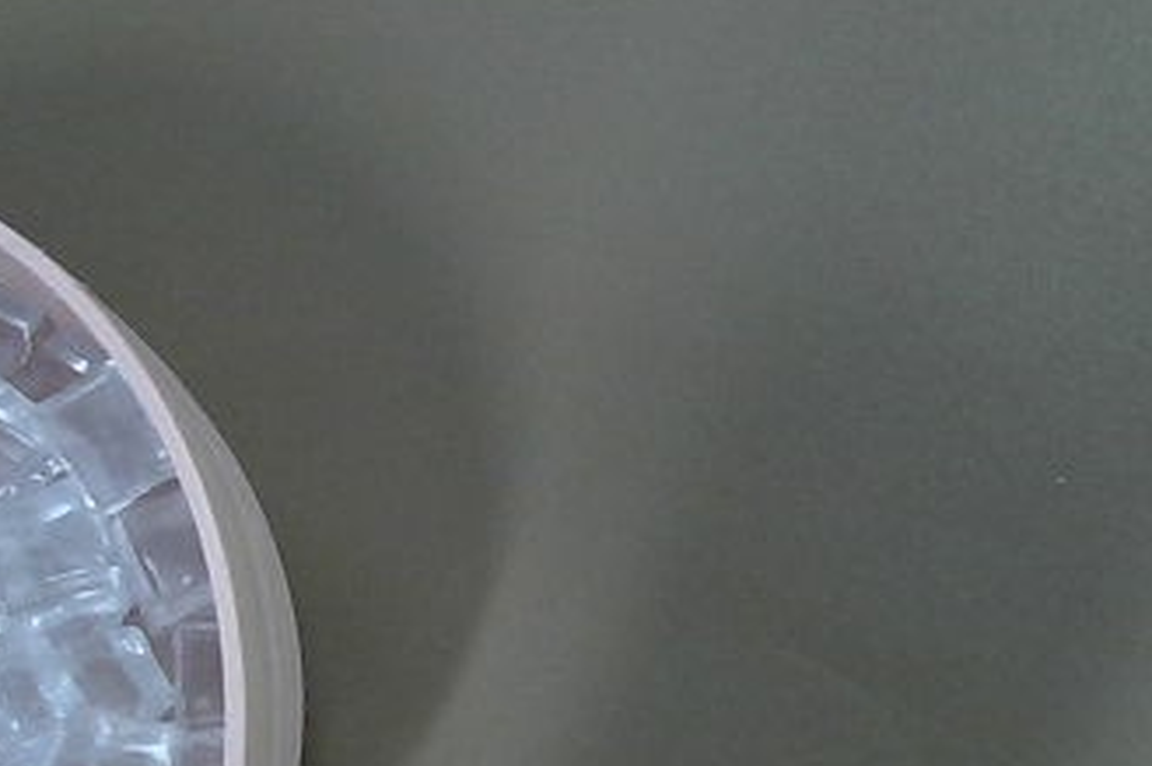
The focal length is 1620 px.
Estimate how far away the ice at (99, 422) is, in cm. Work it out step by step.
Actual size ≈ 2.4 cm
Edge pixels: (74, 382), (142, 492)
Size in the image = √((142 - 74)² + (492 - 382)²) = 129 px
Distance from the camera = focal length × actual size / size in the image = 1620 × 2.4 / 129 = 30.1 cm
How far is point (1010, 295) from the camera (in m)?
0.320
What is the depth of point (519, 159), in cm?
34.8
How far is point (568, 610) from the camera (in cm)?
34.4
